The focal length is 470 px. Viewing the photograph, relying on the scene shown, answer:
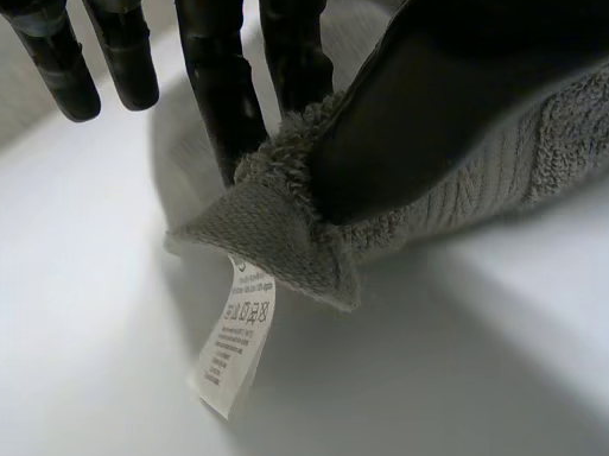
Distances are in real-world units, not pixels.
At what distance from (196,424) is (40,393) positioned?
0.311 ft

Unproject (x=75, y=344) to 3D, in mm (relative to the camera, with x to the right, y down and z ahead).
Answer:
(-109, 56, 213)

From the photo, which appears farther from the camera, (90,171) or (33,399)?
(90,171)

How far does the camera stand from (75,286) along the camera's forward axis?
0.845ft

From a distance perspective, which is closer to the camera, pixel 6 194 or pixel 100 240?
pixel 100 240

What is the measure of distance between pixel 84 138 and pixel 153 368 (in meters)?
0.378

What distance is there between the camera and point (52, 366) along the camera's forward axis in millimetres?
209

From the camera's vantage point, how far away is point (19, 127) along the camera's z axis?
0.615 m

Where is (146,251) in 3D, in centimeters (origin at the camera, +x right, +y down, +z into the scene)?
(-8.8, 1.3, 25.4)

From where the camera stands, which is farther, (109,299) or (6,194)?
(6,194)

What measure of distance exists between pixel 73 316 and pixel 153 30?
0.532 metres

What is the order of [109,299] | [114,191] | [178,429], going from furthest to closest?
[114,191]
[109,299]
[178,429]

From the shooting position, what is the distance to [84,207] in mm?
346

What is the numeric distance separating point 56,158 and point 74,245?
0.727ft

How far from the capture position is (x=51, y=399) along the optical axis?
0.633ft

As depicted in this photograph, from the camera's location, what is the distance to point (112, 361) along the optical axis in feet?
0.633

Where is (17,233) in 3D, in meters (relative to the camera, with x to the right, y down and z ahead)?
(-0.239, 0.004, 0.372)

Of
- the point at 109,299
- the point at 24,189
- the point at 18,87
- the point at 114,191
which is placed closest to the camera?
the point at 109,299

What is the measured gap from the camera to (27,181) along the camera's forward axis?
0.463 metres

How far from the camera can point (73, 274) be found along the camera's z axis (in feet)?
0.882

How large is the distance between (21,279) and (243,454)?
23.8 cm

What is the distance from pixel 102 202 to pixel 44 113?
380 millimetres

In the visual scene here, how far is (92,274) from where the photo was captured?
258 mm
